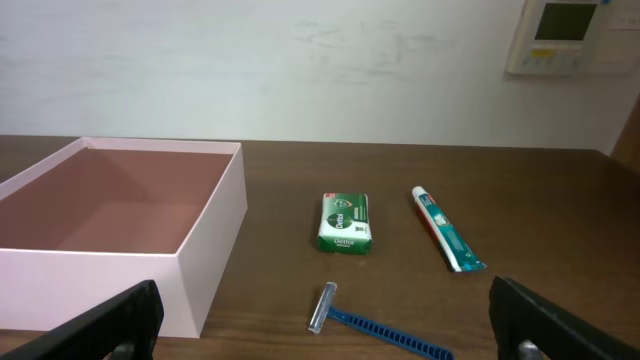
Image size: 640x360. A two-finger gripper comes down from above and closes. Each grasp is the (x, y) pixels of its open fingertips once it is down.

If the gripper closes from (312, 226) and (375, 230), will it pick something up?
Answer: Yes

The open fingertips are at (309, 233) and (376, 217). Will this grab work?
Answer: Yes

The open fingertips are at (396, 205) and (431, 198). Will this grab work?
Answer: No

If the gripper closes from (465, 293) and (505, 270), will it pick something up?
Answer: No

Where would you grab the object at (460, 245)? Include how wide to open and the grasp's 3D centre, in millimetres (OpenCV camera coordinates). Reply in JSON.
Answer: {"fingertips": [[407, 229], [451, 215]], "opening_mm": 71, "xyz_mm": [140, 53, 403]}

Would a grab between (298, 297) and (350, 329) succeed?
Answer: Yes

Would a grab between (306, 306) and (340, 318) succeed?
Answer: Yes

